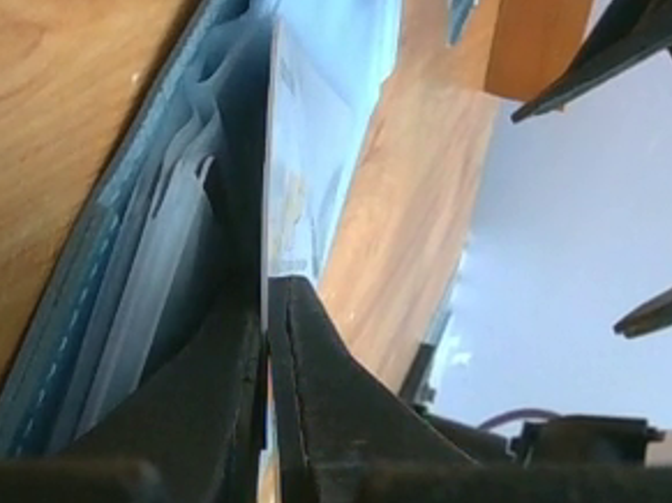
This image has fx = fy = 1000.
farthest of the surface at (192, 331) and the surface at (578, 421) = surface at (578, 421)
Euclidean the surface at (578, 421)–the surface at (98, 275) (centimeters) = 50.9
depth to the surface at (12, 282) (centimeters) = 9.9
